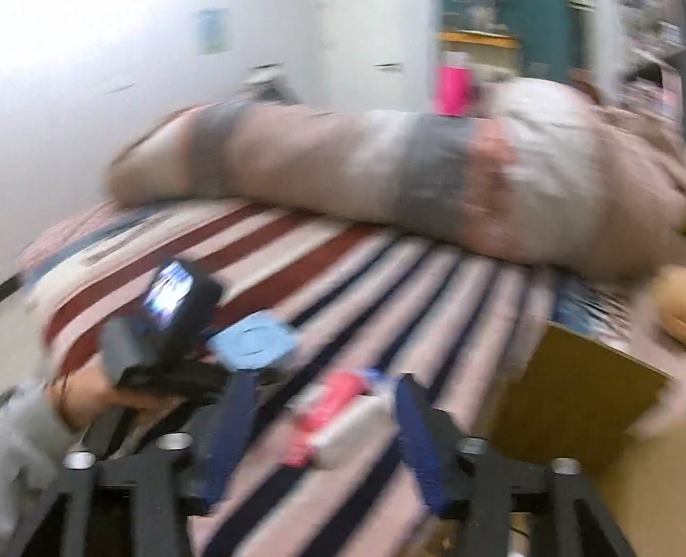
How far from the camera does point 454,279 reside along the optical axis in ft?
1.848

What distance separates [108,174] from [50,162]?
1352 millimetres

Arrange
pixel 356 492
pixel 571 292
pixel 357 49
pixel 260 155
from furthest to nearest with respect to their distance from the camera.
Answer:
pixel 357 49 > pixel 260 155 > pixel 571 292 > pixel 356 492

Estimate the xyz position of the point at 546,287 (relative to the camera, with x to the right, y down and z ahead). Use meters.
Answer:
(0.381, 0.012, 0.543)

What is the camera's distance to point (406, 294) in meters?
0.526

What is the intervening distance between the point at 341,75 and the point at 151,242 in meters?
3.112

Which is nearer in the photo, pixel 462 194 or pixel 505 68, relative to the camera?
pixel 462 194

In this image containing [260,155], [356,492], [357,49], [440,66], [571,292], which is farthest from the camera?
[357,49]

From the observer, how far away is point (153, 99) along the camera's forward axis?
1.859 meters

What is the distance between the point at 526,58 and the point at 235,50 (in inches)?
92.51

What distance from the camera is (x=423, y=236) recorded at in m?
0.694

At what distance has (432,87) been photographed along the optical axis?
103.10 inches

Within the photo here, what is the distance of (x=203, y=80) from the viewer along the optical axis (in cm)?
211.8

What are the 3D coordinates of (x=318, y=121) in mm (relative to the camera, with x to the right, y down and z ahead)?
(-49, -351, 691)

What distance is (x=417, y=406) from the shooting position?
90 mm

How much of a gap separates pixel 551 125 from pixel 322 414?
1.846ft

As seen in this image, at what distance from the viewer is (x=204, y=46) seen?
199.0 centimetres

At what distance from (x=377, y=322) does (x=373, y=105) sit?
3124 mm

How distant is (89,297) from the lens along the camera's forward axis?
498 mm

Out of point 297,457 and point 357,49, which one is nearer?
point 297,457

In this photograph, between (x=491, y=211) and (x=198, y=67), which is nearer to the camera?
(x=491, y=211)

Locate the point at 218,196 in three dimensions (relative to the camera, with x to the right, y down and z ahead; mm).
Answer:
(-341, -231, 868)

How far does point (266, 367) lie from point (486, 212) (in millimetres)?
480
